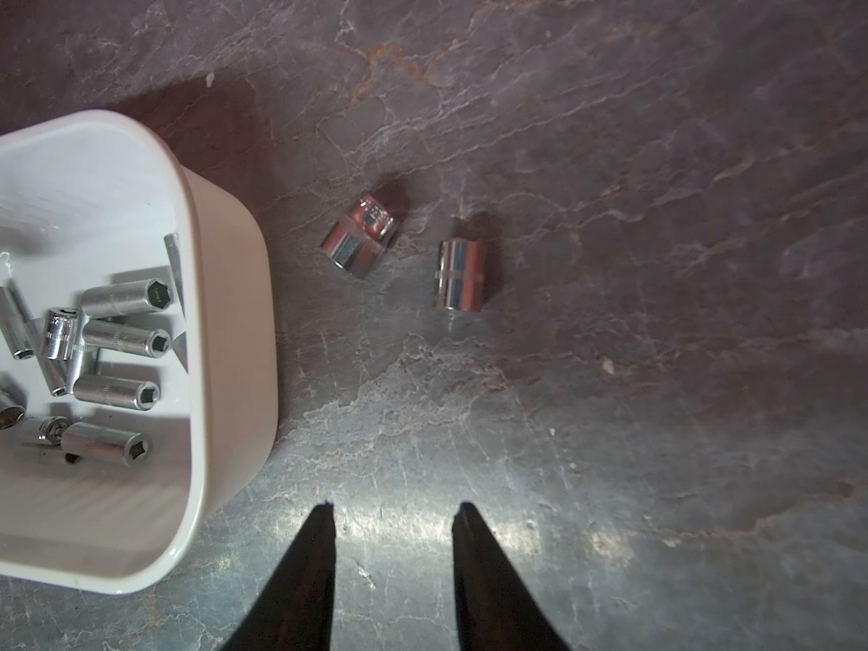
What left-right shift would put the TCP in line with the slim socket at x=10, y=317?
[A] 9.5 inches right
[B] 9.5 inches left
B
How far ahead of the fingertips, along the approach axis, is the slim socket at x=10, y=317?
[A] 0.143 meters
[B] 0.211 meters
A
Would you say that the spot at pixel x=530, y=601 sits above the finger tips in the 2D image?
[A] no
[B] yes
A
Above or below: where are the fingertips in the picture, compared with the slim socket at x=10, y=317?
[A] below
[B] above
A
